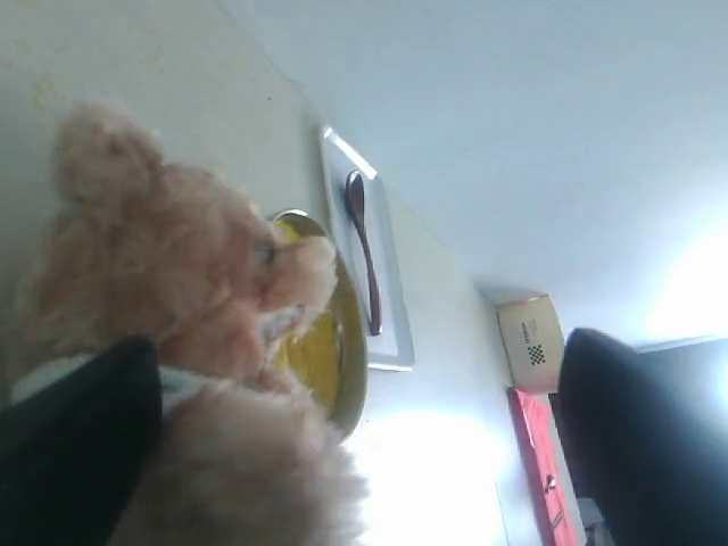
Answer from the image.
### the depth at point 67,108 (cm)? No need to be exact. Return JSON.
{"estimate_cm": 28}

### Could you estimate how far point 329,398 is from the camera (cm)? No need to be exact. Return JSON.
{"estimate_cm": 37}

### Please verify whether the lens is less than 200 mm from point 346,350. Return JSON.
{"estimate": false}

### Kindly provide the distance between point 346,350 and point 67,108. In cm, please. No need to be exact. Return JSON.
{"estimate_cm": 23}

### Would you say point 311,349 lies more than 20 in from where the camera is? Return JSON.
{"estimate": false}

